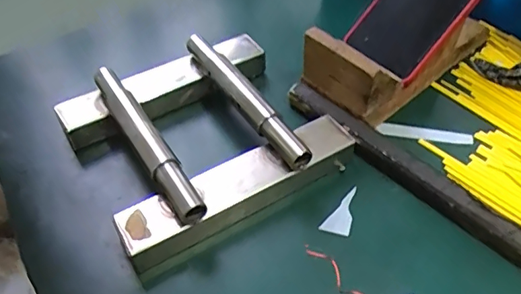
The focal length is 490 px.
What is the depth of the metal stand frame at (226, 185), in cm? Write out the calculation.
Opposite edges: (129, 259), (355, 138)
Actual size: about 21.8 cm
Size in the image = sqrt((355 - 129)^2 + (259 - 138)^2) = 256 px
Distance from the camera = focal length * actual size / size in the image = 490 * 21.8 / 256 = 41.7 cm
